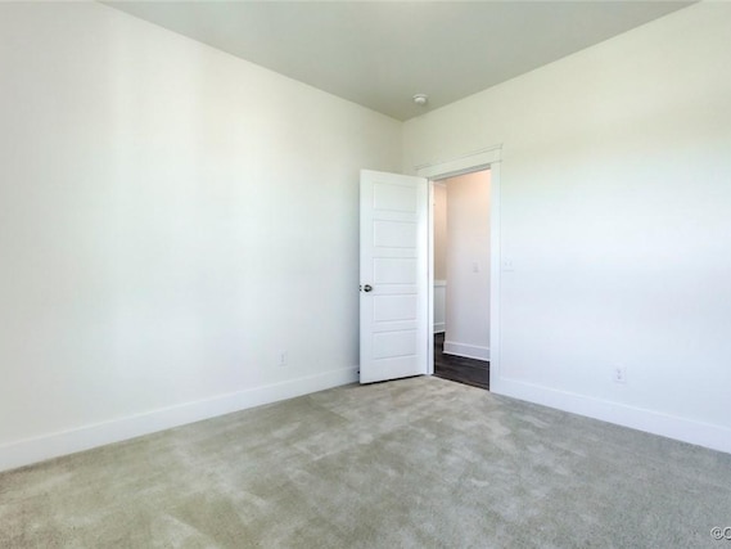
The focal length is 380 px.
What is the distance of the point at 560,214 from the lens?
9.75 feet

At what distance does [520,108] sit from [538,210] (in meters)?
0.91

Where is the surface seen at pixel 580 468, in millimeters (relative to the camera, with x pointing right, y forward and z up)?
(1186, 2044, -1070)

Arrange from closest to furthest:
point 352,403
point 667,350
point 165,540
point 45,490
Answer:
1. point 165,540
2. point 45,490
3. point 667,350
4. point 352,403

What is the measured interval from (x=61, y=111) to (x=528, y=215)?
336 centimetres

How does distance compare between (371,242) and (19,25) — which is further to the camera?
(371,242)

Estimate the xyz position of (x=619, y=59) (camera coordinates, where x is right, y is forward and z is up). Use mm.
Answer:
(1819, 2633, 1532)

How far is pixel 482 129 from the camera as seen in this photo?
11.5 feet

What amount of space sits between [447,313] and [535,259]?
2.06 m

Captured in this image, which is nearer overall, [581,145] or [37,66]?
[37,66]

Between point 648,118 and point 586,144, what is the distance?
0.40 m

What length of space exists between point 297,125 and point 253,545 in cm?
308

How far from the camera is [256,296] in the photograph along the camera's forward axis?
10.4 ft

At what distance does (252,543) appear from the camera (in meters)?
1.55

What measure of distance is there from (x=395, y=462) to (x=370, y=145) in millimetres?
3052

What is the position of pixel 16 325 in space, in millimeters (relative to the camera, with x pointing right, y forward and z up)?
(-1984, 2238, -292)

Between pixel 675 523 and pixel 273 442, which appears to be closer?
pixel 675 523

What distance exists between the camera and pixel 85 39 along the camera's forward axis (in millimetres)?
2431

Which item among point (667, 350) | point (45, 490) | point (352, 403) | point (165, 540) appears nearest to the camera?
point (165, 540)

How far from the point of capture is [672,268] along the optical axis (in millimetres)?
2410

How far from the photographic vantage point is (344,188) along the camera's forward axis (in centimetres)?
377

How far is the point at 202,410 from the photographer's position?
288cm

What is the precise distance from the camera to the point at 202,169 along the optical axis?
2.91 metres
